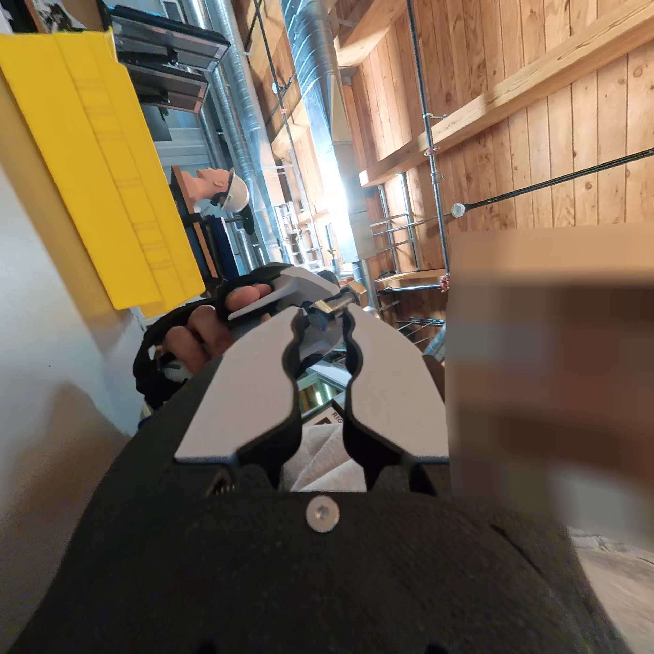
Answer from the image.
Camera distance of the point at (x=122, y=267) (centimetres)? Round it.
32
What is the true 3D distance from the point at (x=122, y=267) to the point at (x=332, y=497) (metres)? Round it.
0.38
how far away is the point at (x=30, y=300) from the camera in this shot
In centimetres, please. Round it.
14
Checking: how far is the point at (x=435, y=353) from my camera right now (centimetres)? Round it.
333
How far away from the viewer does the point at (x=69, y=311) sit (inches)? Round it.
7
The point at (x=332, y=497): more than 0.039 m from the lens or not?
yep
